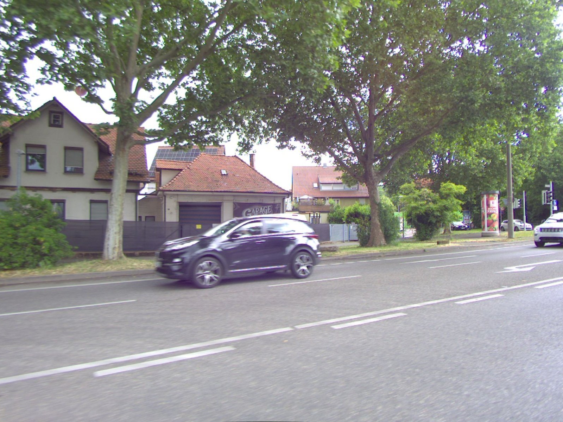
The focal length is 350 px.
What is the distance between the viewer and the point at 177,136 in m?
13.6

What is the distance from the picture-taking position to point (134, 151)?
64.6ft

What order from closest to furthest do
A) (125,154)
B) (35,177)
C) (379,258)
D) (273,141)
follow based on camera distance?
(125,154), (379,258), (35,177), (273,141)

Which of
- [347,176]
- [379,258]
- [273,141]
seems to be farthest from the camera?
[347,176]

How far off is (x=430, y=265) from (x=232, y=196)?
1791cm

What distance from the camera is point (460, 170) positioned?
35027mm

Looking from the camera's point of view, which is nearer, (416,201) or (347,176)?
(347,176)

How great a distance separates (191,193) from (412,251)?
52.1 feet

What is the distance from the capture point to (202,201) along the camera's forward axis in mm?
25677

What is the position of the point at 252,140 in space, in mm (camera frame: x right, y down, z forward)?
(-2261, -5170, 26257)

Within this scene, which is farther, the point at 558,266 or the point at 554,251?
the point at 554,251

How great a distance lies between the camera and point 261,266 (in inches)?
339

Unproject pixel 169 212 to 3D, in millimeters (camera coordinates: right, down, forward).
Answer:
(-8111, 134, 24741)

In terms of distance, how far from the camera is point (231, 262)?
821 centimetres

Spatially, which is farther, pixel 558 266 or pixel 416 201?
pixel 416 201

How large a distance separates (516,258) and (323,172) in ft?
170

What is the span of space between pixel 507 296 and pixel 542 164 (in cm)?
5547

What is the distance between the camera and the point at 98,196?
17.7 m

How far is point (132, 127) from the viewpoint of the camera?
11169mm

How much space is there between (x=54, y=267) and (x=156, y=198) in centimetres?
1817

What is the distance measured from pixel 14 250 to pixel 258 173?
66.3ft

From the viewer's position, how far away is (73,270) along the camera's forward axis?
990cm

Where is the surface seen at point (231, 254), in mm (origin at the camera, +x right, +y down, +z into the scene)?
(-1186, 996, 8157)
